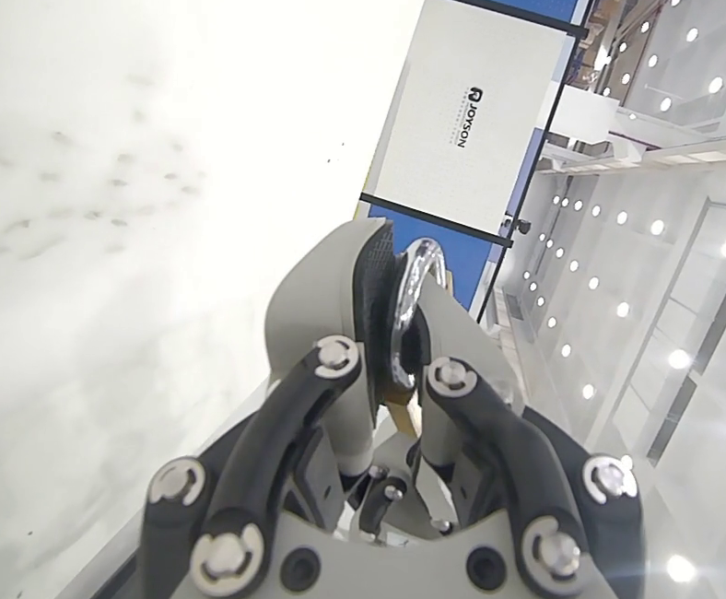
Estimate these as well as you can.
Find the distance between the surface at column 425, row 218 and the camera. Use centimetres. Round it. approx. 315 cm
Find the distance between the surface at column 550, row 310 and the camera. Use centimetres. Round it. approx. 1094 cm
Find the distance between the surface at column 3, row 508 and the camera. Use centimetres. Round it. approx. 20 cm
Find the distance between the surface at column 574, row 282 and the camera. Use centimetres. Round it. approx. 1059 cm
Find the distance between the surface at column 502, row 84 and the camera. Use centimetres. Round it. approx. 270 cm
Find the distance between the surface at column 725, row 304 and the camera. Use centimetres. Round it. approx. 754 cm
